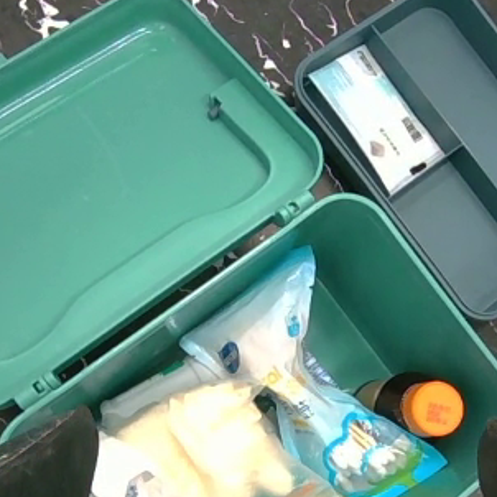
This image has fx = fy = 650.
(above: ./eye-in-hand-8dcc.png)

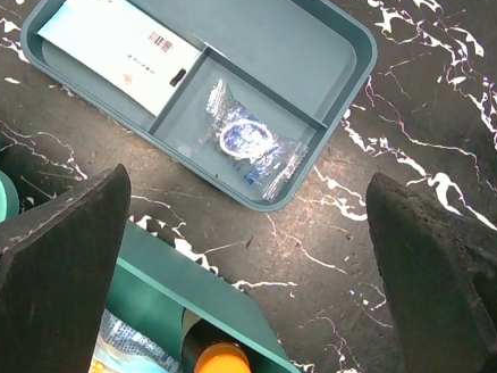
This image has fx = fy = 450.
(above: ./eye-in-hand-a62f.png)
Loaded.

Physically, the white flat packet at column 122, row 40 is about 98 mm in length.
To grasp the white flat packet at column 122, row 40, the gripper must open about 56 mm.
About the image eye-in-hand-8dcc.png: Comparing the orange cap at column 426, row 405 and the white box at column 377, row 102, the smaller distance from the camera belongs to the orange cap.
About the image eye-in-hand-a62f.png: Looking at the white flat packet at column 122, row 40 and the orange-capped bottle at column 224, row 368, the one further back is the white flat packet.
